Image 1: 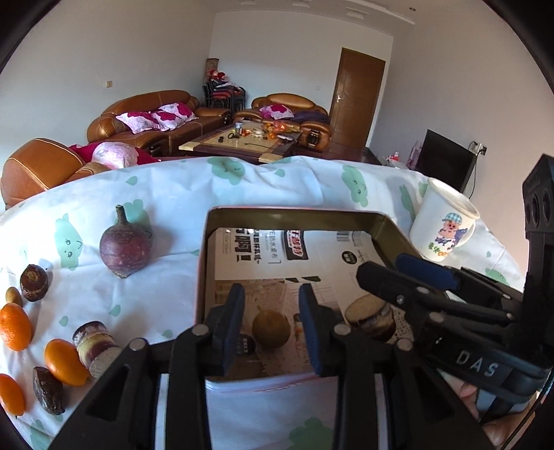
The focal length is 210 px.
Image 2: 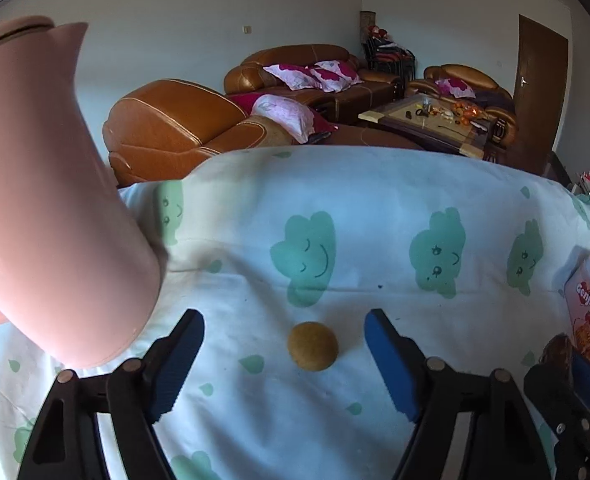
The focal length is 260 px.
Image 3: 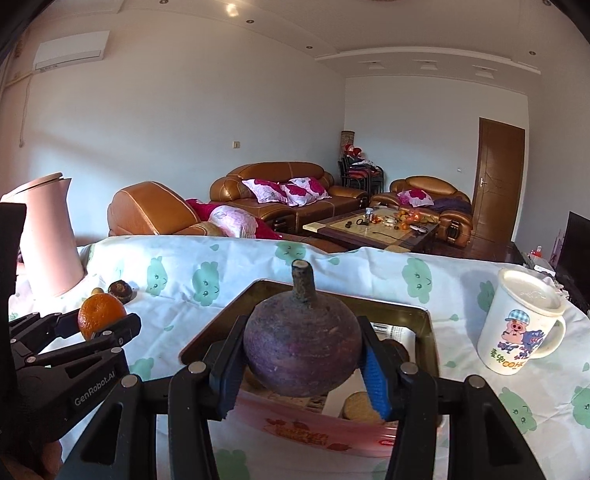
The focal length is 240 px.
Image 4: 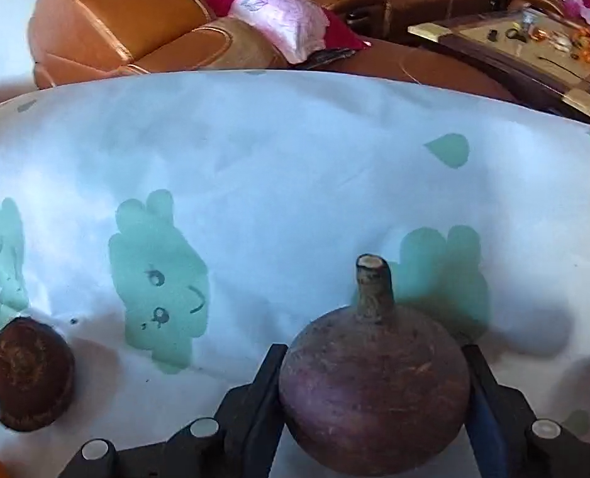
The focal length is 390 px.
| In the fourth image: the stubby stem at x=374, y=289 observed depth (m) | 0.086 |
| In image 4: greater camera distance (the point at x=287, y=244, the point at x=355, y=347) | point at x=287, y=244 |
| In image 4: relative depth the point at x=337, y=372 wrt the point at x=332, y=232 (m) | -0.027 |
